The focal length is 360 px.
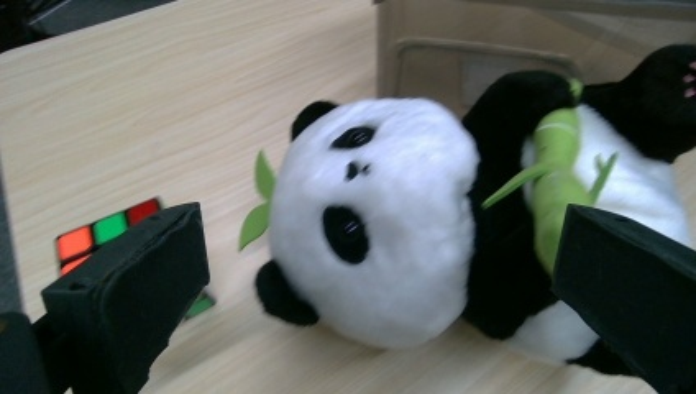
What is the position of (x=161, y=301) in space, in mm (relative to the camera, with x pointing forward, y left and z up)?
(68, 36, -20)

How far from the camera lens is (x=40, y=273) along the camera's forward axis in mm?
241

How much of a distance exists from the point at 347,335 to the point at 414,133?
105 millimetres

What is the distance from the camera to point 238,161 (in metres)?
0.292

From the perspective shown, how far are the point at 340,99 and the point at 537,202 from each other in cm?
23.0

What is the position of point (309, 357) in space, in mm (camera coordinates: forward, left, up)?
(213, 23, -96)

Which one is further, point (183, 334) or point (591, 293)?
point (183, 334)

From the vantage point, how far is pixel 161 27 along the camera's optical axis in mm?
397

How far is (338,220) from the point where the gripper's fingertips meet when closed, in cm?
4.9

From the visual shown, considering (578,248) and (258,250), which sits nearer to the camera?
(578,248)

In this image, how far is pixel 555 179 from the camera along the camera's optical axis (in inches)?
5.45

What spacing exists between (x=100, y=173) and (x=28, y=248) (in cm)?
7.1

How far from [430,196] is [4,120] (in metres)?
0.389

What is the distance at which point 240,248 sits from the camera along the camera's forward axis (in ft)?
0.817

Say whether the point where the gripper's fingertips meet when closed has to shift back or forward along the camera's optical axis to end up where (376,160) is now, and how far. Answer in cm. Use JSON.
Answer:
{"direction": "forward", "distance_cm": 4.4}

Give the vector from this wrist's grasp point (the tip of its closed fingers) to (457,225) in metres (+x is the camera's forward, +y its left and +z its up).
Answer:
(0.041, -0.038, -0.005)

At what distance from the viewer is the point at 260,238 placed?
255 mm

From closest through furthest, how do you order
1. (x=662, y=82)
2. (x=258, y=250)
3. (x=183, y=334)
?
(x=662, y=82) → (x=183, y=334) → (x=258, y=250)

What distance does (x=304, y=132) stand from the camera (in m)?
0.201

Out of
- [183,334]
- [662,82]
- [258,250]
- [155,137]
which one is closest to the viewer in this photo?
[662,82]

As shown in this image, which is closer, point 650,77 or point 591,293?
point 591,293

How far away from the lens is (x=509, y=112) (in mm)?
177

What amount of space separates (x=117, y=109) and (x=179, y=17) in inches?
5.96

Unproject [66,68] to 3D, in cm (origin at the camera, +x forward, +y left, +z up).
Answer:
(35.8, 28.6, 13.1)

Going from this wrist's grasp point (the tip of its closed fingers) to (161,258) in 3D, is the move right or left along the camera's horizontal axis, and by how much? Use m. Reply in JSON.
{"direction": "left", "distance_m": 0.045}

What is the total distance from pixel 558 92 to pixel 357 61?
0.232m

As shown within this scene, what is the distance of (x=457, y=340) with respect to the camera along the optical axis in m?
0.218
